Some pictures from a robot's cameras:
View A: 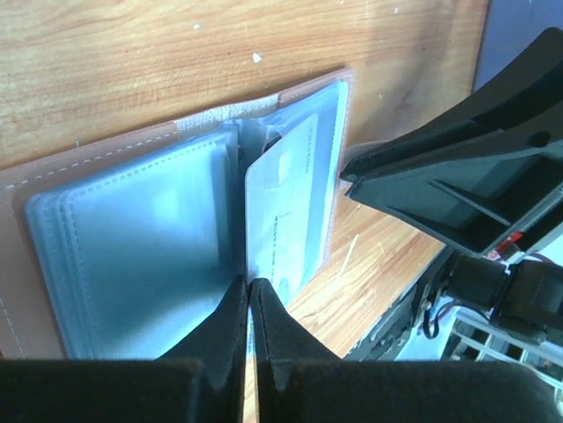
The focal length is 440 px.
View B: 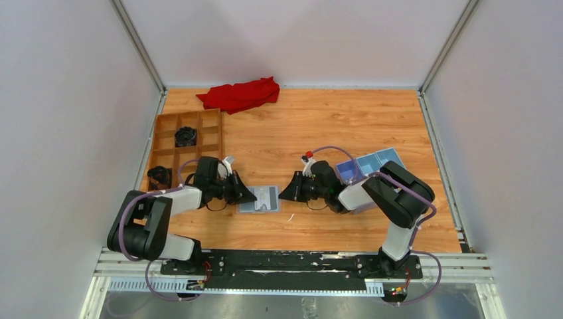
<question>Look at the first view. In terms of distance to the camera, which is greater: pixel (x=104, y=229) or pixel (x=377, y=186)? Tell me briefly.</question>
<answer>Pixel (x=377, y=186) sits farther back.</answer>
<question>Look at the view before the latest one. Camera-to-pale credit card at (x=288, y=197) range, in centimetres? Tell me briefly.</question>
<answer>About 16.2 centimetres from the camera.</answer>
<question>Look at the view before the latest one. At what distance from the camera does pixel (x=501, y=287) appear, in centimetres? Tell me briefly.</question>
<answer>Depth: 50.5 centimetres.</answer>
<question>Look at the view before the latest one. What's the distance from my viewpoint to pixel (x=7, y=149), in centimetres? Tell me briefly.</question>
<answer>8.7 centimetres, roughly.</answer>
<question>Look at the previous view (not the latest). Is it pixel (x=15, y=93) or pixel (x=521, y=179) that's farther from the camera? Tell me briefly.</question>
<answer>That would be pixel (x=521, y=179).</answer>
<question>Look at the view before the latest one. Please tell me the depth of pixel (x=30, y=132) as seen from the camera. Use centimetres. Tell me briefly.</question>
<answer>Roughly 9.0 centimetres.</answer>
